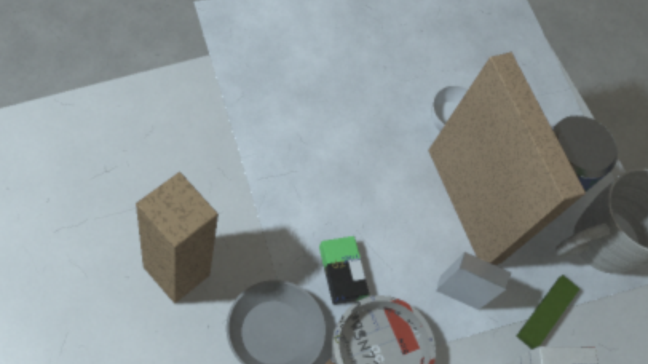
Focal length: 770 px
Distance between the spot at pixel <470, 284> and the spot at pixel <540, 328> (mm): 82 mm
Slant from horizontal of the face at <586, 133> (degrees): 0 degrees
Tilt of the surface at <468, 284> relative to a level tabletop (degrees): 90 degrees
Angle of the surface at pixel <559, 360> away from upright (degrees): 90 degrees
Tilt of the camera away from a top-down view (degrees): 27 degrees
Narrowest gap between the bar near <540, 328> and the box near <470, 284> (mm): 38 mm
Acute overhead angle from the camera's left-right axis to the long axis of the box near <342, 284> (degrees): 77 degrees
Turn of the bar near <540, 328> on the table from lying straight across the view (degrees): 50 degrees
